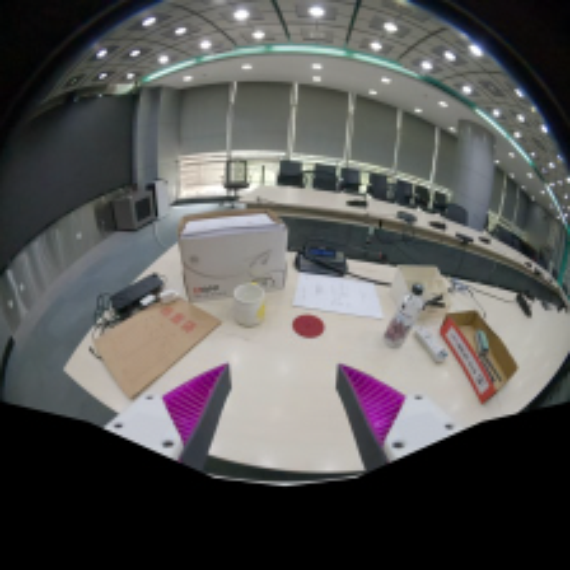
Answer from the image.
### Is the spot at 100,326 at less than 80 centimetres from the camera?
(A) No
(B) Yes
B

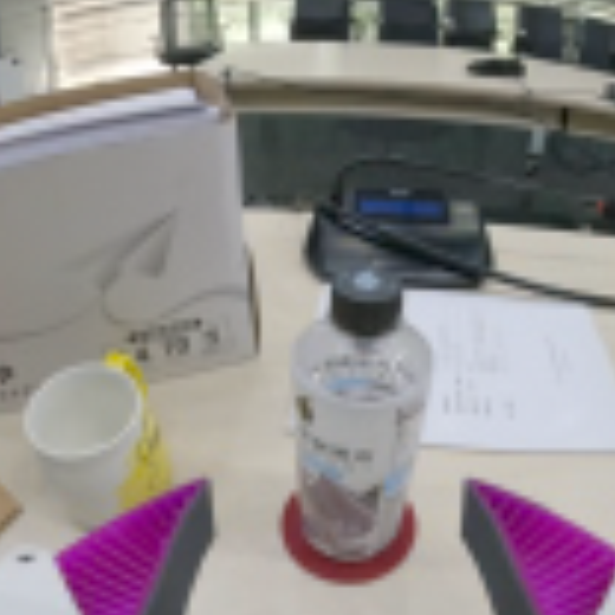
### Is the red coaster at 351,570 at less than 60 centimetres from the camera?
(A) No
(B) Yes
B

